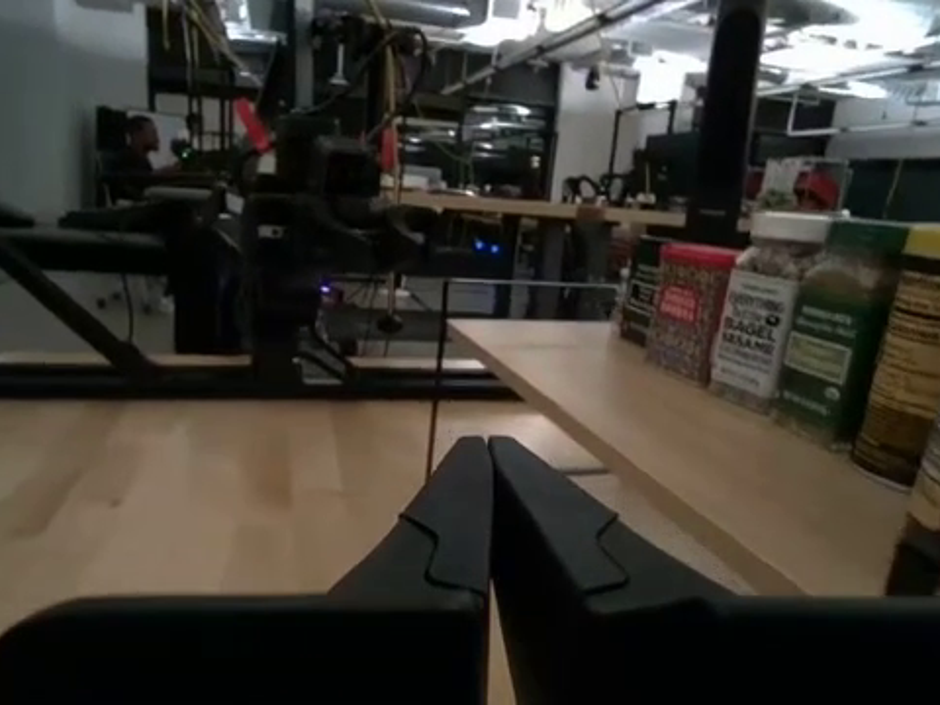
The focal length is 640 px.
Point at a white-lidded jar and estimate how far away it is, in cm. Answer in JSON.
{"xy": [758, 320], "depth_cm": 34.2}
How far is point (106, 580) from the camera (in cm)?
39.4
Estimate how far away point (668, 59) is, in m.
5.099
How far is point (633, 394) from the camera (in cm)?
35.9
